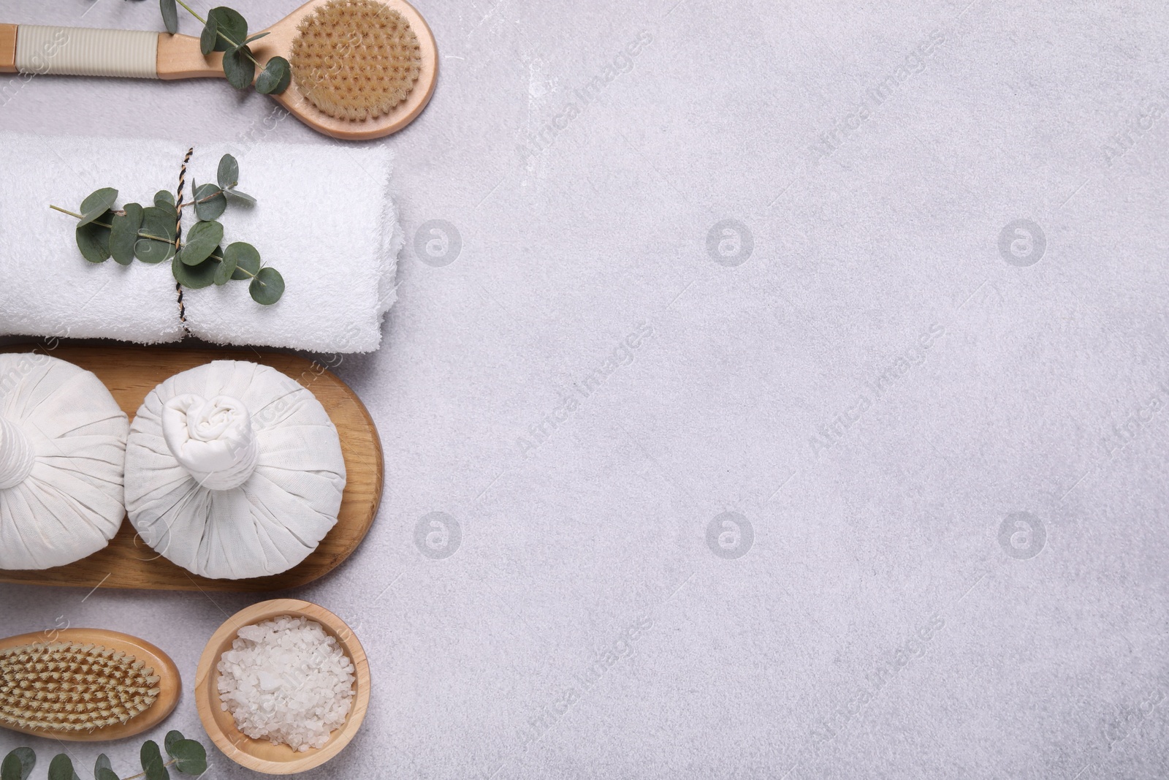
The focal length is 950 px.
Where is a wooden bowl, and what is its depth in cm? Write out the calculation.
Pixel: (263, 746)
Opposite edges: (223, 754), (338, 618)
Size in pixels = sqrt((338 - 223)**2 + (754 - 618)**2) = 178 px
Real size ~ 8.6 cm
Distance = focal length * real size / size in pixels = 950 * 8.6 / 178 = 45.9 cm
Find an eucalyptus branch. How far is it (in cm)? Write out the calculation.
Pixel: (164, 234)
Opposite edges: (52, 206), (280, 276)
Size in pixels = sqrt((280 - 52)**2 + (276 - 206)**2) = 239 px
Real size ~ 11.5 cm
Distance = focal length * real size / size in pixels = 950 * 11.5 / 239 = 45.7 cm
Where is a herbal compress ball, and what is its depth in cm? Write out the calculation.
Pixel: (234, 470)
Opposite edges: (134, 423), (334, 517)
Size in pixels = sqrt((334 - 134)**2 + (517 - 423)**2) = 221 px
Real size ~ 10.2 cm
Distance = focal length * real size / size in pixels = 950 * 10.2 / 221 = 43.8 cm
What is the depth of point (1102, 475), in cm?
53.6
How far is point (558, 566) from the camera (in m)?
0.517
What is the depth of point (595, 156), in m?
0.537
